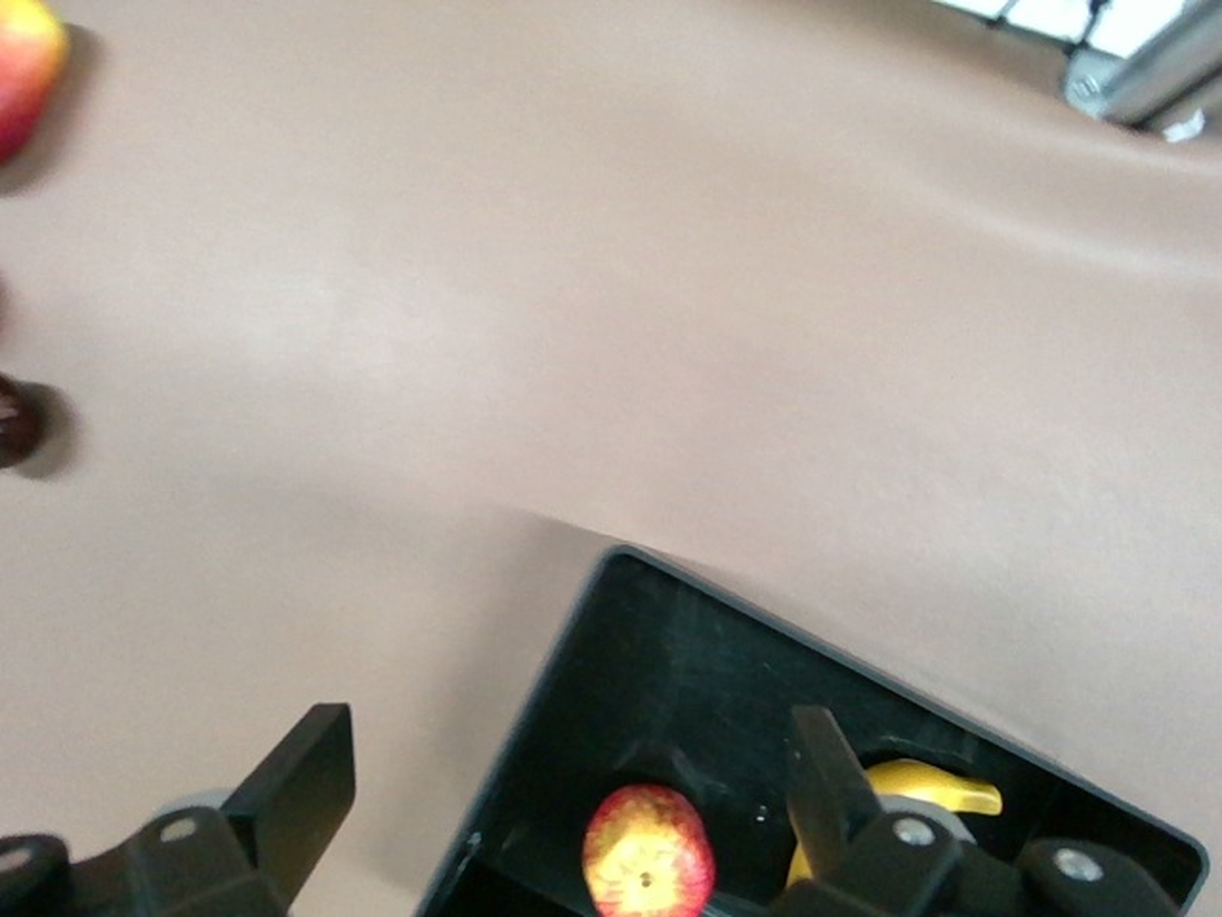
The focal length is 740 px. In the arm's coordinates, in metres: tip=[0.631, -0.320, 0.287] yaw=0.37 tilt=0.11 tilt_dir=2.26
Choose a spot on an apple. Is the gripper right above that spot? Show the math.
Apple: pixel (648, 854)
Going straight down, the gripper lands at: (618, 575)
Offset right in the picture ≈ 0.015 m
Offset up in the picture ≈ -0.139 m
Picture right, in the arm's axes = (cos(yaw), sin(yaw)) = (cos(0.37), sin(0.37)) = (0.932, 0.362)
Picture up, in the arm's axes = (-sin(yaw), cos(yaw)) = (-0.362, 0.932)
Move = offset right × picture right + offset up × picture up = 0.015 × (0.932, 0.362) + (-0.139) × (-0.362, 0.932) = (0.064, -0.124) m
Target = tip + move = (0.631, -0.320) + (0.064, -0.124) = (0.695, -0.444) m
Distance to move = √(0.064² + (-0.124)²) = 0.140 m
Lined up (within 0.02 m)? 0.140 ≥ 0.02, so no
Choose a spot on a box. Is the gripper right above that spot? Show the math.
Box: pixel (558, 692)
Going straight down, the gripper lands at: (618, 575)
Offset right in the picture ≈ -0.039 m
Offset up in the picture ≈ -0.072 m
Picture right, in the arm's axes = (cos(yaw), sin(yaw)) = (cos(0.37), sin(0.37)) = (0.932, 0.362)
Picture up, in the arm's axes = (-sin(yaw), cos(yaw)) = (-0.362, 0.932)
Move = offset right × picture right + offset up × picture up = -0.039 × (0.932, 0.362) + (-0.072) × (-0.362, 0.932) = (-0.010, -0.081) m
Target = tip + move = (0.631, -0.320) + (-0.010, -0.081) = (0.621, -0.401) m
Distance to move = √((-0.010)² + (-0.081)²) = 0.082 m
Lined up (within 0.02 m)? 0.082 ≥ 0.02, so no
